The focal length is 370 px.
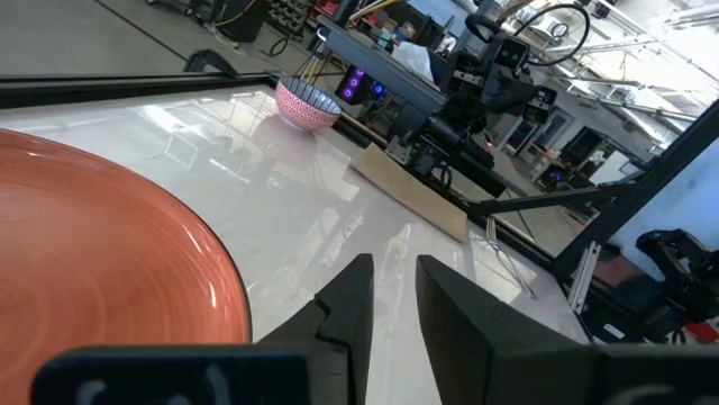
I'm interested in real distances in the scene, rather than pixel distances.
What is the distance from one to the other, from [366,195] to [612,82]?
14.637 feet

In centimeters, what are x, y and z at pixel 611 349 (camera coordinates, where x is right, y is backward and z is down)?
(2.4, -3.5, 1.4)

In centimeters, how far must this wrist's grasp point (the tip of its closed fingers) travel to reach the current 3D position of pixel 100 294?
16.4

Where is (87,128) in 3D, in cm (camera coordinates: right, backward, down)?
(-25.1, -32.8, -7.0)

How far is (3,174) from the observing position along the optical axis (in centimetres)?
20.1

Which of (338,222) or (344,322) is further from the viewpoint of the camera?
(338,222)

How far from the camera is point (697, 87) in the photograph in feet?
11.916

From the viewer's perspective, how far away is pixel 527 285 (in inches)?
23.16

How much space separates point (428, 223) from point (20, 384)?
19.35 inches

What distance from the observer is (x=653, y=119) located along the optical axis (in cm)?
364.7

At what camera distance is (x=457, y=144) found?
0.714 m

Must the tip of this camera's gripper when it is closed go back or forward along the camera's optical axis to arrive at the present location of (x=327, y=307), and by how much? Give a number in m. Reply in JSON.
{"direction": "back", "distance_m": 0.038}

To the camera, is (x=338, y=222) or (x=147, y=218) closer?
(x=147, y=218)

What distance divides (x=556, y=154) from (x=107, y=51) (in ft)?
12.181

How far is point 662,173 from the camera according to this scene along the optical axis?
2.096 feet

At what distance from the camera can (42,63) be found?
1.547 meters

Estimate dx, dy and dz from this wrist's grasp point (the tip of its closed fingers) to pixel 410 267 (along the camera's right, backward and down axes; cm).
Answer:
(4.9, -33.7, 5.6)

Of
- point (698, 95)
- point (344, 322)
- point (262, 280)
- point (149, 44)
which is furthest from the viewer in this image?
point (698, 95)

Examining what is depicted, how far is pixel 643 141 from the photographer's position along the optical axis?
138.64 inches

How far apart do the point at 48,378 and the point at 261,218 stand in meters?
0.340

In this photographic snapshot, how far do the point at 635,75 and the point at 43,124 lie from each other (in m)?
4.973

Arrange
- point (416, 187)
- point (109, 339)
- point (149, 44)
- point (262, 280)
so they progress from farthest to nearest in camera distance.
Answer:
1. point (149, 44)
2. point (416, 187)
3. point (262, 280)
4. point (109, 339)

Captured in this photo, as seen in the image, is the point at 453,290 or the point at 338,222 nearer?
the point at 453,290

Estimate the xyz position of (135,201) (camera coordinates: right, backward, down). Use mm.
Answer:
(-147, -233, -2)

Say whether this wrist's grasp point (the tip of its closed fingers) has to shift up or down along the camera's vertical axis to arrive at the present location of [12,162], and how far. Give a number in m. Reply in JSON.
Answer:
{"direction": "up", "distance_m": 0.044}

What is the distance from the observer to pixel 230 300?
204 mm

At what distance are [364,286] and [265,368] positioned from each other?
0.159ft
